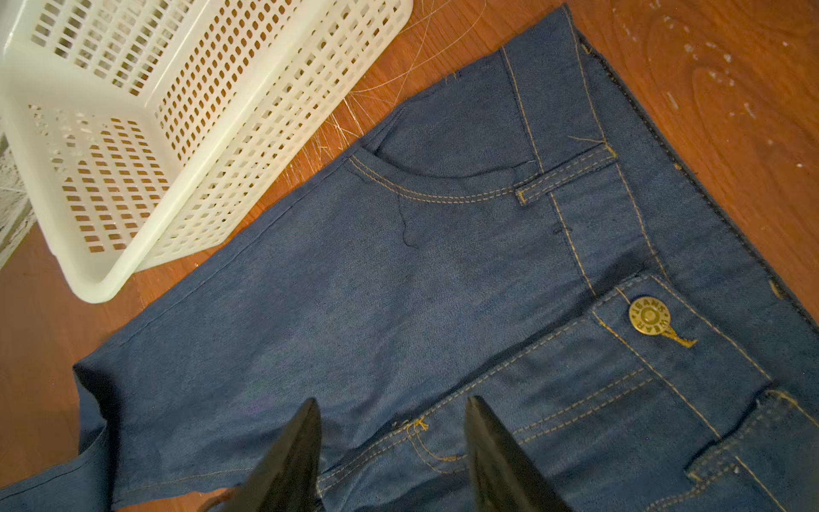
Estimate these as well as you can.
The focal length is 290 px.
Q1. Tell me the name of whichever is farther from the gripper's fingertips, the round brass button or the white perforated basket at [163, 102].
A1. the white perforated basket

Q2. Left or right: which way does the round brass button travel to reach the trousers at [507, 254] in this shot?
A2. left

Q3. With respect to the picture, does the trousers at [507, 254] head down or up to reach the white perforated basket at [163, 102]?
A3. up

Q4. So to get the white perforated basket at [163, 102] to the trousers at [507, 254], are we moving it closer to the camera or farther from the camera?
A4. closer

